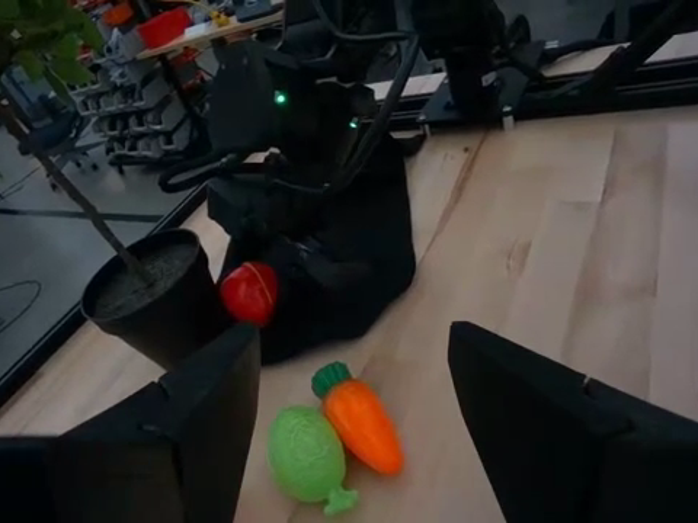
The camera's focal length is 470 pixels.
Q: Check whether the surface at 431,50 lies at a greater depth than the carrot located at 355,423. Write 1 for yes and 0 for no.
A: 1
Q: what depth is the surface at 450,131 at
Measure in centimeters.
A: 65.2
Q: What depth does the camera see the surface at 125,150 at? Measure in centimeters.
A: 385.0
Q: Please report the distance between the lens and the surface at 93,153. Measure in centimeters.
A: 424.0
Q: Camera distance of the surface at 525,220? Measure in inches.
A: 18.4
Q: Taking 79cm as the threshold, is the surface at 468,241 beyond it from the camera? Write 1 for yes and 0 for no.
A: 0
